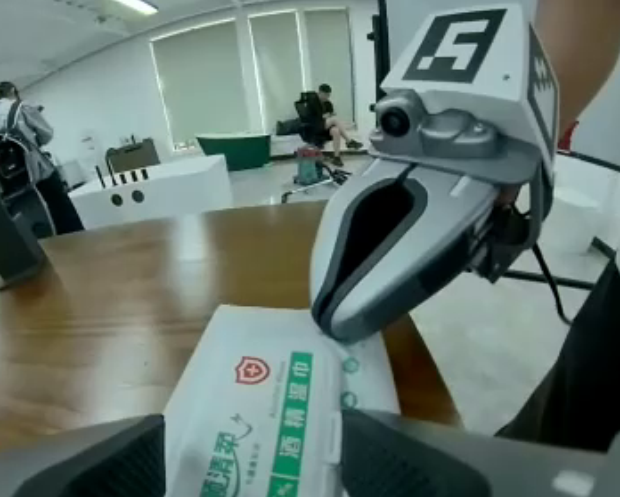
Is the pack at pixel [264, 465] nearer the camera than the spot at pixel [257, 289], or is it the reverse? The pack at pixel [264, 465] sits closer.
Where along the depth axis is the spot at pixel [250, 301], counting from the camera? 0.245 m from the camera.
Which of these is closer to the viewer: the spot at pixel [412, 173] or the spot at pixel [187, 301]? It looks like the spot at pixel [412, 173] is nearer.
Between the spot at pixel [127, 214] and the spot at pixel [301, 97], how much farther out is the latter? 2.254 m farther.
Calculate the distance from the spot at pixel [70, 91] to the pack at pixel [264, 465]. Just about 6.065 m.
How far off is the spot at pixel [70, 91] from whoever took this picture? That's 3.339 m.
